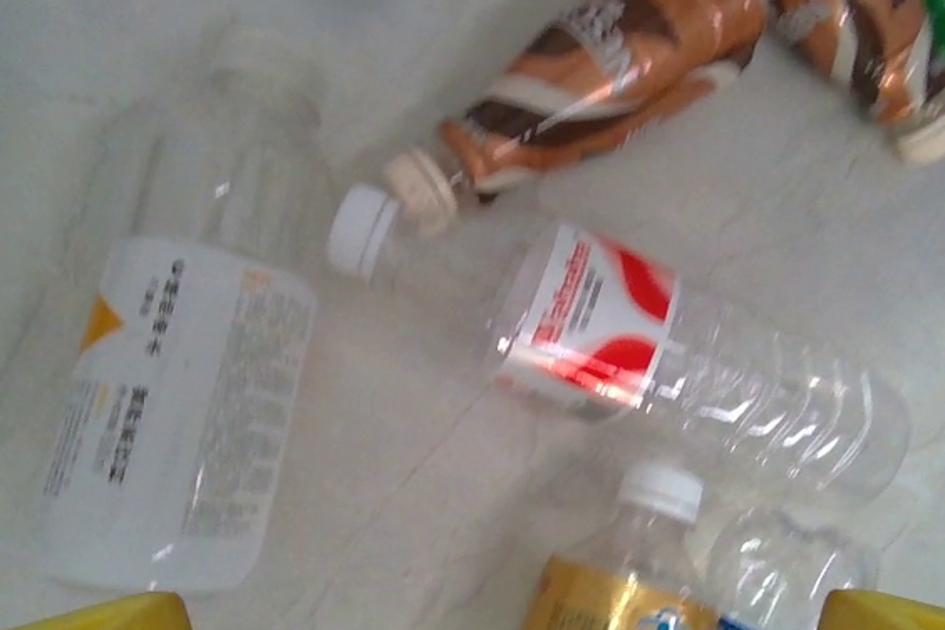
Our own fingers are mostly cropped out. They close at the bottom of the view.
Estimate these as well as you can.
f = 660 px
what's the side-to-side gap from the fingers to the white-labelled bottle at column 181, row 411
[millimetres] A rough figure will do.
Left: 90 mm.

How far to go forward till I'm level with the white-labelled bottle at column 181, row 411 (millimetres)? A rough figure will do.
~95 mm.

